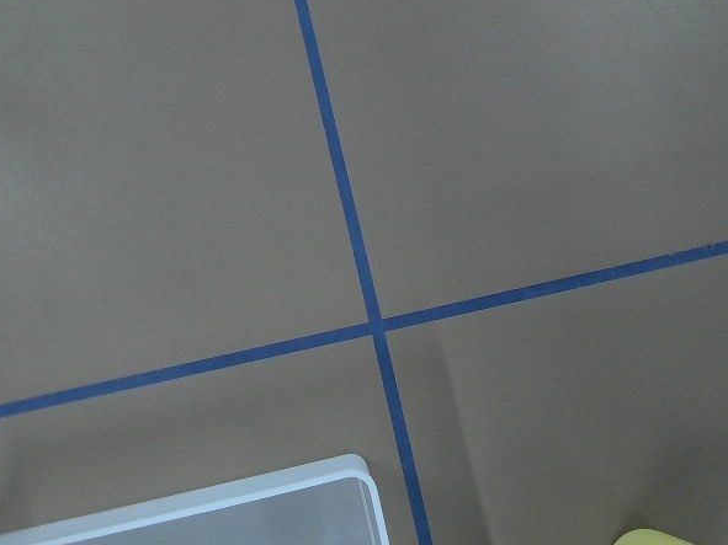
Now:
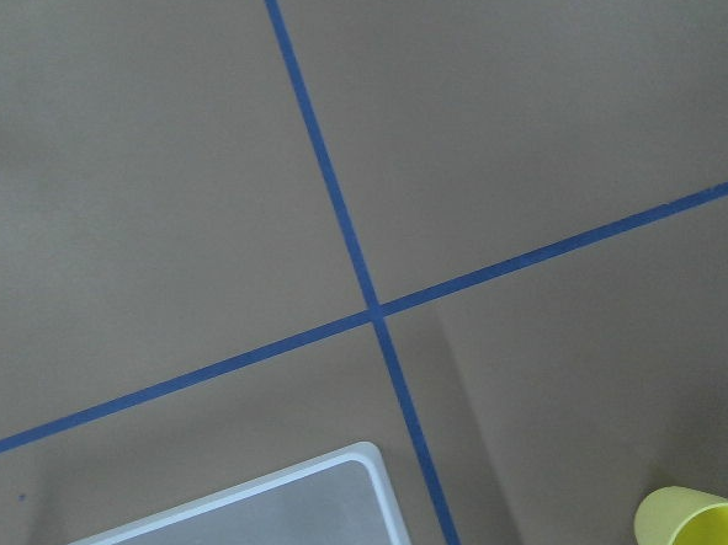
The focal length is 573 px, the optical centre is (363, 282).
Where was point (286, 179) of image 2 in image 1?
[302, 179]
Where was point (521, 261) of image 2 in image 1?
[526, 293]
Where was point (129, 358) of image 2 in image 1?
[117, 343]
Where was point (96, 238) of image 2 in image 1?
[94, 213]
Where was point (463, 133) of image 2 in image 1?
[485, 158]
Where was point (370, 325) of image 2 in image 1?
[370, 338]
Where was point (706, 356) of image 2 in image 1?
[688, 405]
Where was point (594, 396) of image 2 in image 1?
[580, 432]
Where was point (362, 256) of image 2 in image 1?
[371, 268]
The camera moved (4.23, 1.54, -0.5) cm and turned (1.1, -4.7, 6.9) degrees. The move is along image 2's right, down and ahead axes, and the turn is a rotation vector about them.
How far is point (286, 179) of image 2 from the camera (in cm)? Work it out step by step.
Same point in image 1: (302, 179)
Lens distortion: small
Corrected for the turn = (302, 179) rotated by (-1.1, 4.7, -6.9) degrees = (338, 196)
Shift in x = 338 - 286 = 52 px
Pixels from centre = 338 - 363 = -25 px
Depth = (focal length * move right - pixels from centre * move ahead) / shift = (573 * 4.23 - (-25) * (-0.5)) / 52 = (2423.79 - 12.5) / 52 = 2411.29 / 52 = 46.4 cm
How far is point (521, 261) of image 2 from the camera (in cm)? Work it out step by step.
Same point in image 1: (526, 293)
Lens distortion: small
Corrected for the turn = (526, 293) rotated by (-1.1, 4.7, -6.9) degrees = (579, 281)
Shift in x = 579 - 521 = 58 px
Pixels from centre = 579 - 363 = 216 px
Depth = (focal length * move right - pixels from centre * move ahead) / shift = (573 * 4.23 - 216 * (-0.5)) / 58 = (2423.79 - (-108)) / 58 = 2531.79 / 58 = 43.7 cm
